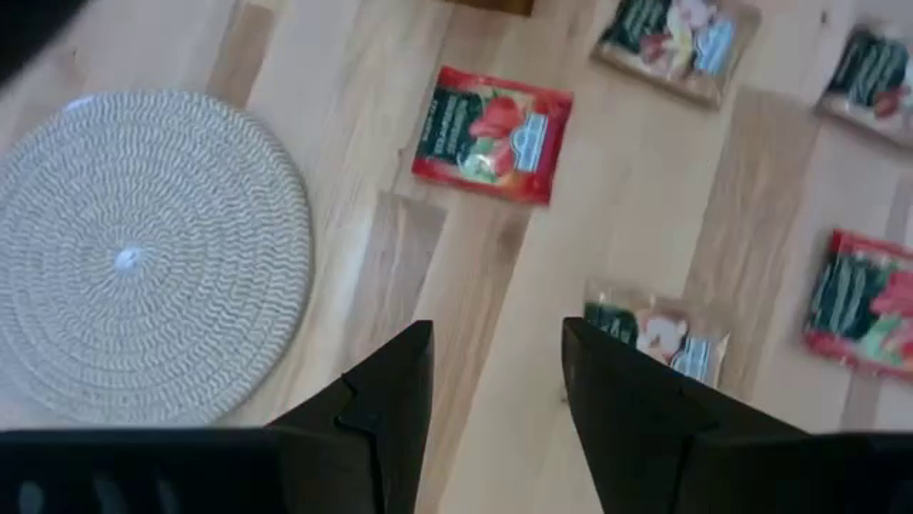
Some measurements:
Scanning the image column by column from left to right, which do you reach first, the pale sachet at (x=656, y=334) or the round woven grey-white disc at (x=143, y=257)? The round woven grey-white disc.
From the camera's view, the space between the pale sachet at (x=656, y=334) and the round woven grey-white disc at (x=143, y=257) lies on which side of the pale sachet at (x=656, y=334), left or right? Left.
